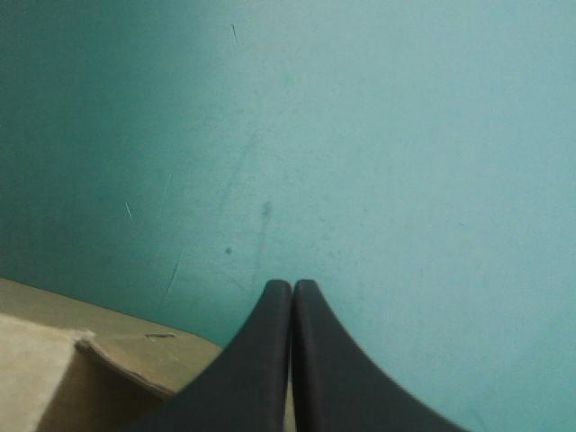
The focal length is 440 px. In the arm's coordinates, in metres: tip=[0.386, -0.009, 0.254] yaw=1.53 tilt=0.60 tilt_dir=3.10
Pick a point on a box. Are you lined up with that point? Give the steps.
Box: pixel (53, 378)
Where the gripper would land if lowered vertically: (287, 305)
Offset right in the picture ≈ -0.063 m
Offset up in the picture ≈ -0.018 m
Picture right, in the arm's axes = (cos(yaw), sin(yaw)) = (cos(1.53), sin(1.53)) = (0.041, 0.999)
Picture up, in the arm's axes = (-sin(yaw), cos(yaw)) = (-0.999, 0.041)
Move = offset right * picture right + offset up * picture up = -0.063 * (0.041, 0.999) + (-0.018) * (-0.999, 0.041) = (0.015, -0.064) m
New position = tip + move = (0.386, -0.009) + (0.015, -0.064) = (0.401, -0.073) m
Distance to move = sqrt(0.015^2 + (-0.064)^2) = 0.066 m
Lined up (within 0.02 m)? 0.066 >= 0.02, so no
